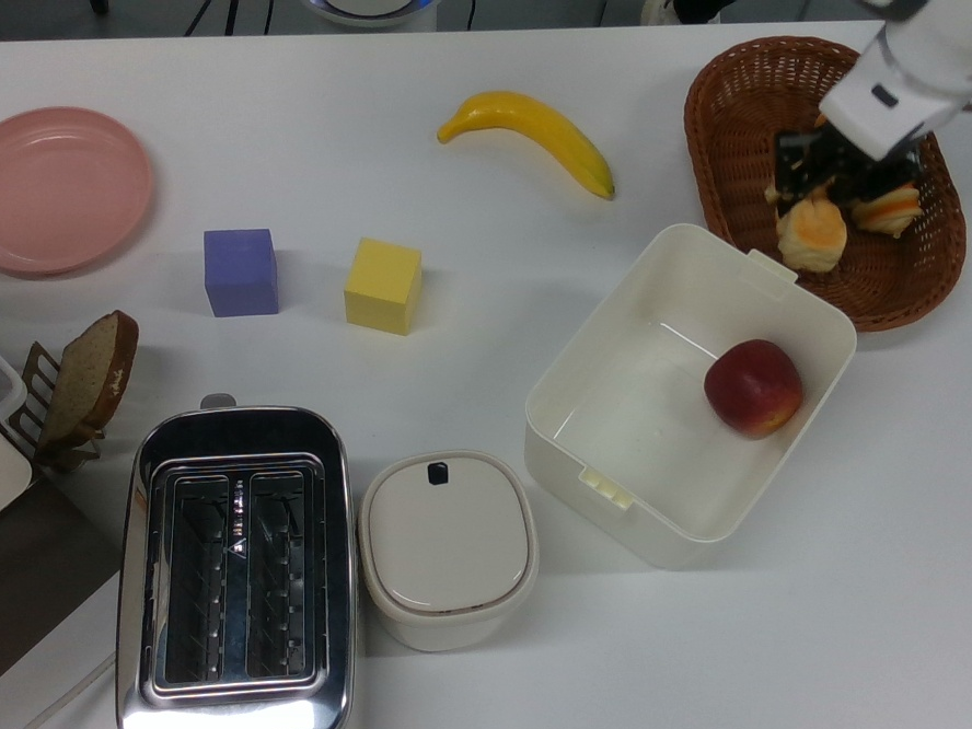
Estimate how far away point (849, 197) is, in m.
0.90
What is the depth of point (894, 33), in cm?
71.9
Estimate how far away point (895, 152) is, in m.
0.80
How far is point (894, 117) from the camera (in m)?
0.72
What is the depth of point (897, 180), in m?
0.87
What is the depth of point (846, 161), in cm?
83.8
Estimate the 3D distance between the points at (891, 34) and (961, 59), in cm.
5.8
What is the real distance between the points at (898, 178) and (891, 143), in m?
0.16
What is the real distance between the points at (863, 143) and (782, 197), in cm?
18.4
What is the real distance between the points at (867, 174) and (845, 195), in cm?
4.4
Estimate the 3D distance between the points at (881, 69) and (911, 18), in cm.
4.2
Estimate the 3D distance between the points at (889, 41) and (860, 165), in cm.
14.2
